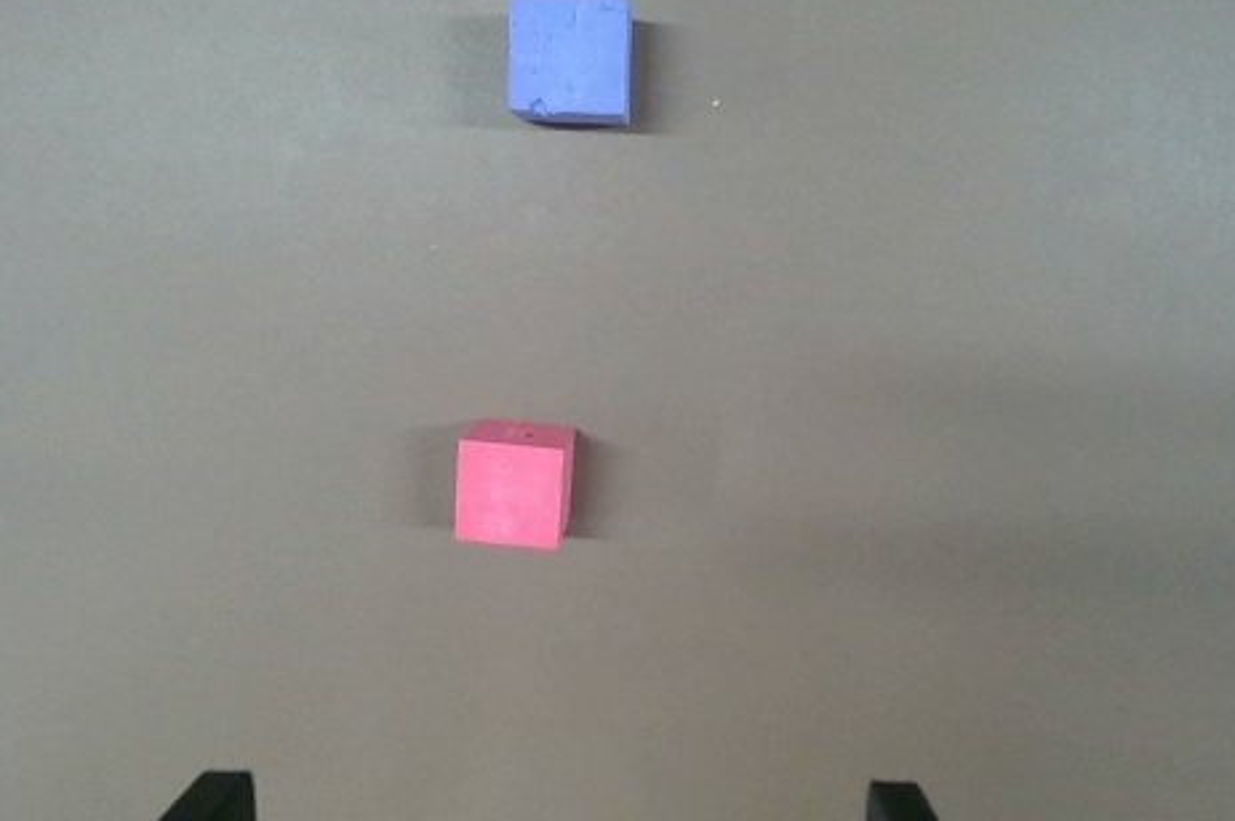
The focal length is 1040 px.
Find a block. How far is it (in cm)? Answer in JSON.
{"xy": [569, 38], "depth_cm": 52.7}
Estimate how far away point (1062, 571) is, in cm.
63.5
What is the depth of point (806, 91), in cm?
58.4
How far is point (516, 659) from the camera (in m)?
0.662
